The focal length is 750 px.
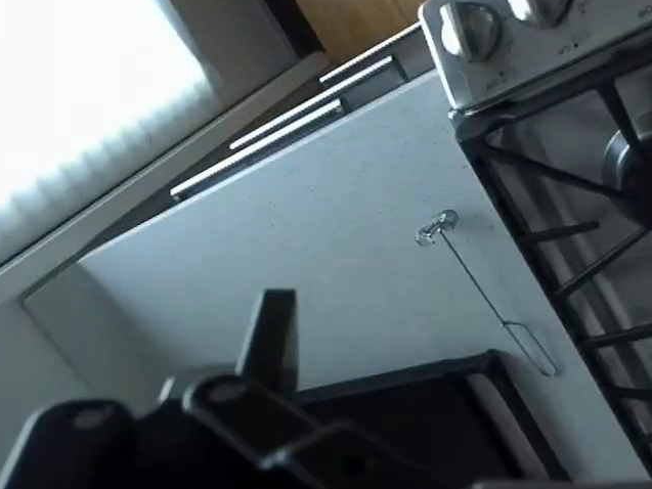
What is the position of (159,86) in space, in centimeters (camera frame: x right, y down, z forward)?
(-32.8, -31.2, 149.5)

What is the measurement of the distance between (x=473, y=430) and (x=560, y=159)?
369 mm

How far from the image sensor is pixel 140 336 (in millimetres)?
1150

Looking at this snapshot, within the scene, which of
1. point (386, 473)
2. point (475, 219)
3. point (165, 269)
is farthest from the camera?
point (165, 269)

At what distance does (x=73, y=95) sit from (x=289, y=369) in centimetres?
131.2

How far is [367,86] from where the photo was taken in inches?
31.61

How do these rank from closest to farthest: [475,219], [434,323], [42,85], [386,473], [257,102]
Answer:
[386,473] < [475,219] < [434,323] < [42,85] < [257,102]

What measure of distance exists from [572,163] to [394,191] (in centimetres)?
19.0

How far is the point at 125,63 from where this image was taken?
1450 millimetres

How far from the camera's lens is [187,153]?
1460 millimetres

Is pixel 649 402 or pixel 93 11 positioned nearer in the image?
pixel 649 402

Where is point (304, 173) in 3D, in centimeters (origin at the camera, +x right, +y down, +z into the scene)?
(-2.4, -8.0, 84.6)

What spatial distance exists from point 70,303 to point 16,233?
0.164m

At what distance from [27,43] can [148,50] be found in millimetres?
256

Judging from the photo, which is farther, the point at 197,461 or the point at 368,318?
the point at 368,318

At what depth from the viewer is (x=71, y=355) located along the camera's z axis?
1.108m

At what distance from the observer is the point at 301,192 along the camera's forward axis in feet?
2.825

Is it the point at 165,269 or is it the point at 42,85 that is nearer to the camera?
the point at 165,269

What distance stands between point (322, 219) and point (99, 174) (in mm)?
622

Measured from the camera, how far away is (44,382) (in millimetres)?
1088

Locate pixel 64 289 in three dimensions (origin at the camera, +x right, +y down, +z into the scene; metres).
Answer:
(-0.386, 0.066, 1.129)

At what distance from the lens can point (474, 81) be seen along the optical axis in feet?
2.240

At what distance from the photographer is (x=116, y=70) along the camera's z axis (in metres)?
1.429
